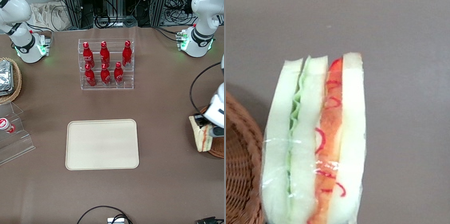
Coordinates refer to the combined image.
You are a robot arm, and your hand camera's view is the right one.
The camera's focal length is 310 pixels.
Distance of the spot at pixel [270, 101] from camera < 20 centimeters? (Y/N)
=> N
Please determine how far apart the spot at pixel [261, 29] and the spot at pixel [368, 82] are. Report lengths in centimetres. Round it.
=> 18
Estimate how far from the lens the spot at pixel [239, 82] is. Report lengths in centimetres. Round it.
=> 48
What's the range from the camera to the spot at pixel [241, 124] in centimetres? Round it.
=> 43
Camera distance of the spot at pixel [368, 82] in centimetres? Round it.
=> 48
Need depth of the spot at pixel [405, 177] from the camera. Report lengths in centimetres. Round it.
=> 49
